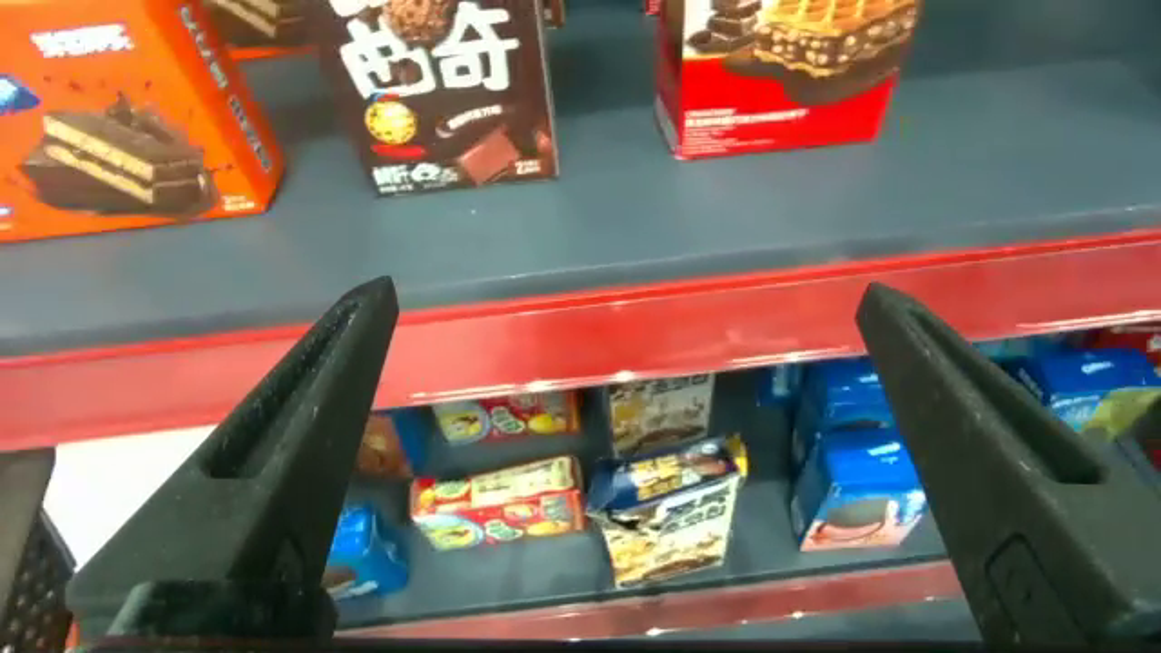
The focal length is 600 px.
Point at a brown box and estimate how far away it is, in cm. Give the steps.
Pixel: (432, 62)
Endpoints: (337, 99), (546, 79)
Span in the image = sqrt((546 - 337)^2 + (99 - 79)^2) = 210 px
True span ≈ 8.8 cm
Distance from the camera = focal length * true span / span in the image = 600 * 8.8 / 210 = 25.1 cm
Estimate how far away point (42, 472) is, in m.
0.258
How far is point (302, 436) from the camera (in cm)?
8.3
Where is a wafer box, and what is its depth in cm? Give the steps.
Pixel: (775, 66)
Endpoints: (657, 79), (895, 79)
Span in the image = 895 - 657 = 238 px
True span ≈ 10.6 cm
Distance from the camera = focal length * true span / span in the image = 600 * 10.6 / 238 = 26.7 cm
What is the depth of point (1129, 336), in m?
0.553
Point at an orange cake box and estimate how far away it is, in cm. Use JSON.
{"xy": [138, 147], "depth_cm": 25.5}
